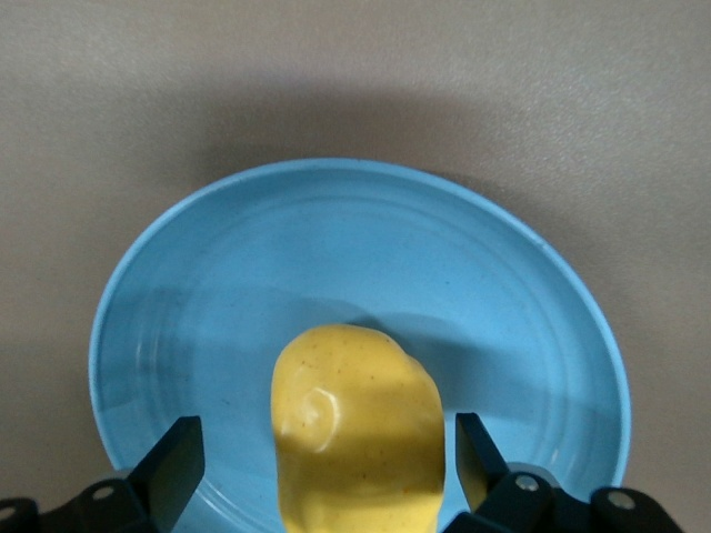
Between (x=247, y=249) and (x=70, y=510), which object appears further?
(x=247, y=249)

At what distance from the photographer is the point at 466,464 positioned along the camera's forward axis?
0.448 ft

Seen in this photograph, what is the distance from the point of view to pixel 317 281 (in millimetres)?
169

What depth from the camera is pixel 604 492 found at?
0.100m

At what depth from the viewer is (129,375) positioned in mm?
182

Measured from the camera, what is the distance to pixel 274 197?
0.155m

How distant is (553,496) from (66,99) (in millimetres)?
210

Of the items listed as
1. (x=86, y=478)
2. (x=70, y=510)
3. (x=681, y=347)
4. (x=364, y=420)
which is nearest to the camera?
(x=70, y=510)

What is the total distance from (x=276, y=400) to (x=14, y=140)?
5.94 inches

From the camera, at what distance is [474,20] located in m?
0.138

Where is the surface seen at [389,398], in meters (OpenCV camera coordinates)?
(0.010, 0.042, 0.140)

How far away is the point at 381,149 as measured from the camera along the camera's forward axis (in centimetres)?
15.4

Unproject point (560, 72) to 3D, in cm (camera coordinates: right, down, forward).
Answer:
(6.6, -6.3, 13.8)

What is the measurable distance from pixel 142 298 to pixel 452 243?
0.122 m

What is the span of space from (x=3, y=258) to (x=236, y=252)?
4.53 inches

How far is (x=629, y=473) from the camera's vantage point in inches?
6.98

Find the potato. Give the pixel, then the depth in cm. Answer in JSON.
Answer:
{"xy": [357, 428], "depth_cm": 13.6}

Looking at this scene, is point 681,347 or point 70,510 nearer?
point 70,510
